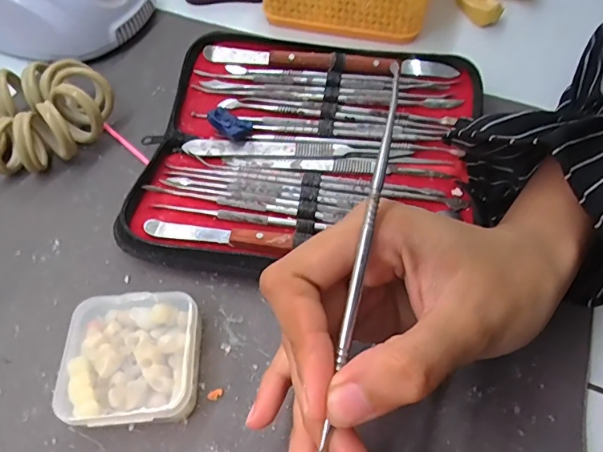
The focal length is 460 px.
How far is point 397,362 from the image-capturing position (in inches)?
5.16

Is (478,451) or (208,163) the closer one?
(478,451)

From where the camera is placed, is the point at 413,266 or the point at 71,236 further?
the point at 71,236

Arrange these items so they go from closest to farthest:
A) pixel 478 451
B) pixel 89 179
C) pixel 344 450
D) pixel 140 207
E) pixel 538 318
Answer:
pixel 344 450 → pixel 538 318 → pixel 478 451 → pixel 140 207 → pixel 89 179

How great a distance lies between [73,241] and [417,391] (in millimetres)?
208

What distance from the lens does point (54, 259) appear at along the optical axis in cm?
25.4

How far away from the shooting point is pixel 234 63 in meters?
0.308

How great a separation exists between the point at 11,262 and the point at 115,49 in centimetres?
18.4

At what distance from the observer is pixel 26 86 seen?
289 millimetres

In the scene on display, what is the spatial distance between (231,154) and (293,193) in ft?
0.167

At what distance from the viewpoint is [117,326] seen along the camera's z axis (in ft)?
0.730

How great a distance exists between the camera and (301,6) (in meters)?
0.350

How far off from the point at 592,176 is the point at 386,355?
0.423 feet

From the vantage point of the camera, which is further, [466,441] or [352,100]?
[352,100]

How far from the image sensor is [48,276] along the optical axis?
0.815 ft

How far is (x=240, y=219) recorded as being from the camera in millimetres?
251

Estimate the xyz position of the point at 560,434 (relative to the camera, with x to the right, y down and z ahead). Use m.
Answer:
(0.112, 0.091, 0.195)

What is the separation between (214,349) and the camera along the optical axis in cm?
22.3

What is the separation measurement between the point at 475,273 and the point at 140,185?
0.618 ft

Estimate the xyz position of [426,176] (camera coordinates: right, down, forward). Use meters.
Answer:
(0.075, -0.029, 0.269)

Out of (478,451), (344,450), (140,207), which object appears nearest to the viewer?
(344,450)

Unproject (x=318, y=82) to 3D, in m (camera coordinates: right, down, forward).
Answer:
(0.011, -0.095, 0.300)

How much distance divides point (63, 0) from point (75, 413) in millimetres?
269
